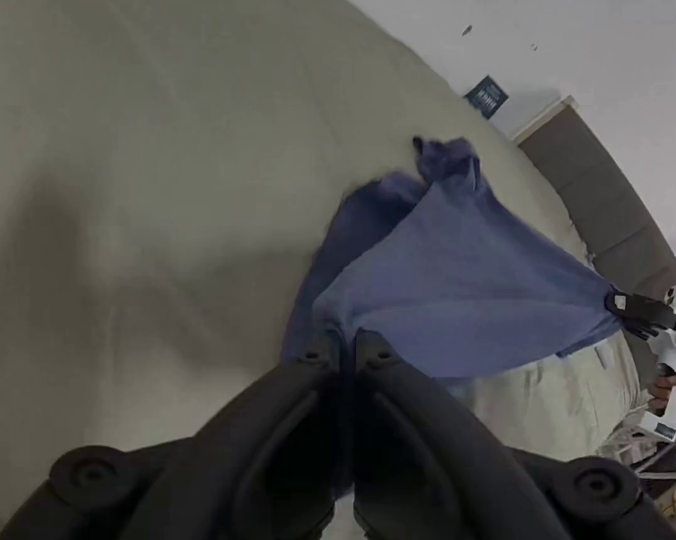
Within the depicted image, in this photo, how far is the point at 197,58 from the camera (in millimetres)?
269

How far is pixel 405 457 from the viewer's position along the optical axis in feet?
0.250

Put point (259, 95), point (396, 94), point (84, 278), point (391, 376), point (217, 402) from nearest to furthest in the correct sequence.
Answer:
point (391, 376) < point (84, 278) < point (217, 402) < point (259, 95) < point (396, 94)

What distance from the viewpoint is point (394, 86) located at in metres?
0.614

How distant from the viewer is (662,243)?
2.753 ft

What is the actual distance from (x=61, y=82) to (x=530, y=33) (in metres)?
1.382

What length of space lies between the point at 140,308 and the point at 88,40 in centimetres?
21.0

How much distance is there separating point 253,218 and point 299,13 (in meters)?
0.469

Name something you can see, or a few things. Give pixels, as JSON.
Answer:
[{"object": "shirt", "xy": [455, 265]}]

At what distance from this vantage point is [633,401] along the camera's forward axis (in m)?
0.774

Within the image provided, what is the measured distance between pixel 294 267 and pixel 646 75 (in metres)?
1.978

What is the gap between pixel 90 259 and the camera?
155 millimetres

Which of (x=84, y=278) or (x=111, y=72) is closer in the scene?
(x=84, y=278)

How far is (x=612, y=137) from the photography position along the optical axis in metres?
1.499

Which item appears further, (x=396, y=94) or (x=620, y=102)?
(x=620, y=102)

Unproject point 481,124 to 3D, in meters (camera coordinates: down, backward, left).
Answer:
(-0.451, -1.014, -0.463)

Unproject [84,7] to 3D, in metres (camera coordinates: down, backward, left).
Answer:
(-0.204, -0.192, 0.223)

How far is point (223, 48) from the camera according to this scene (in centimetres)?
30.3
